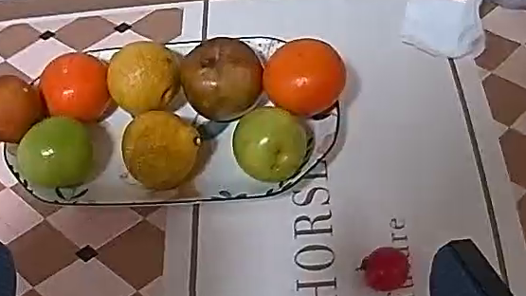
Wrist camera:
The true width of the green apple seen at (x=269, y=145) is 2.1 inches.
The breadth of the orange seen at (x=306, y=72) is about 2.3 inches.
